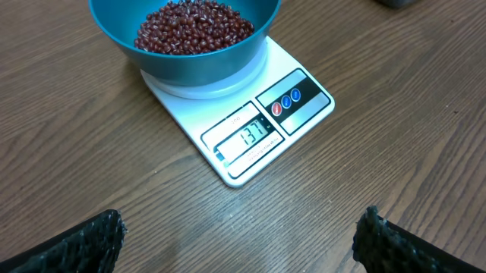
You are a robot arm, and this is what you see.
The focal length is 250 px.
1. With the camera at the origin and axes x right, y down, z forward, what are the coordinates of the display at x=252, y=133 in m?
0.009, -0.005, 0.250
